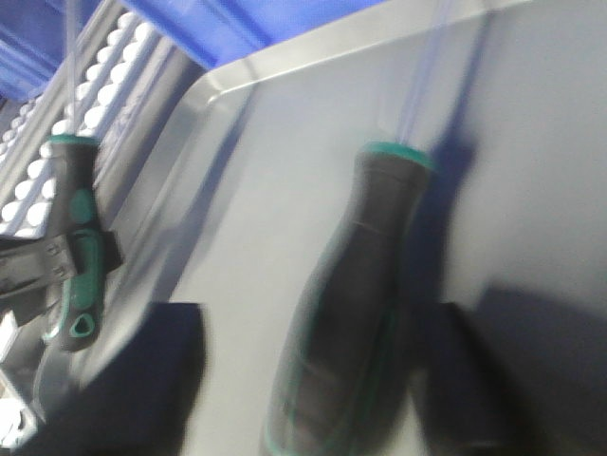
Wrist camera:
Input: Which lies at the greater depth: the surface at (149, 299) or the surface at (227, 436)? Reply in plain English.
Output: For the surface at (149, 299) versus the surface at (227, 436), the deeper object is the surface at (149, 299).
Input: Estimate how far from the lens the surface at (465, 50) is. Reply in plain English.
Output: The z-distance from the camera to the surface at (465, 50) is 19.6 cm.
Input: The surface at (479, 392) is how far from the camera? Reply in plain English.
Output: The depth of the surface at (479, 392) is 7.8 cm.
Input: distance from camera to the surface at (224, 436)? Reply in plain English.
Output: Relative to the camera, the surface at (224, 436) sits at a depth of 18.8 cm.
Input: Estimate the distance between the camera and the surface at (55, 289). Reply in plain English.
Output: The distance from the camera to the surface at (55, 289) comes out to 21.4 cm.
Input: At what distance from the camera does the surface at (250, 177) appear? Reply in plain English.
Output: From the viewpoint of this photo, the surface at (250, 177) is 26.5 cm away.
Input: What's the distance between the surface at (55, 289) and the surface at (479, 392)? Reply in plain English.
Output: As the crow flies, the surface at (55, 289) to the surface at (479, 392) is 19.6 cm.
